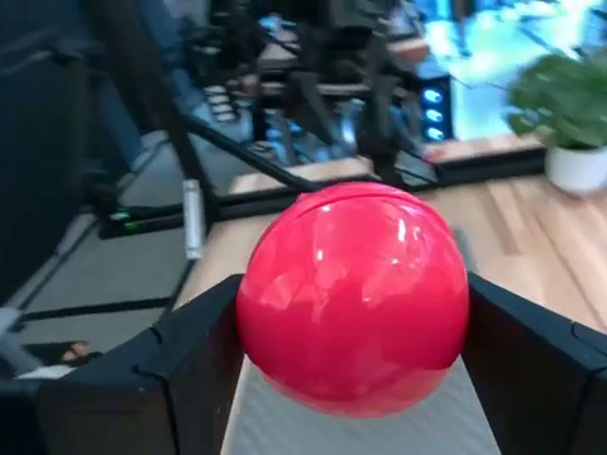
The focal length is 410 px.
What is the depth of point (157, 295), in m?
2.117
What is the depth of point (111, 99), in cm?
326.1
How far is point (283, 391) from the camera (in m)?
0.091
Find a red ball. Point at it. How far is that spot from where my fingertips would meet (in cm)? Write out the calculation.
Where the fingertips would meet: pixel (358, 295), depth ≈ 10.9 cm
Red ball: pixel (353, 292), depth ≈ 8.1 cm
Forward = object depth − fingertip depth = 8.1 − 10.9 = -2.8 cm
Right of the fingertips ≈ -0.4 cm
Down from the fingertips ≈ -0.5 cm
Total distance = √(forward² + right² + down²) = √((-2.8)² + (-0.4)² + (-0.5)²) = 2.9 cm
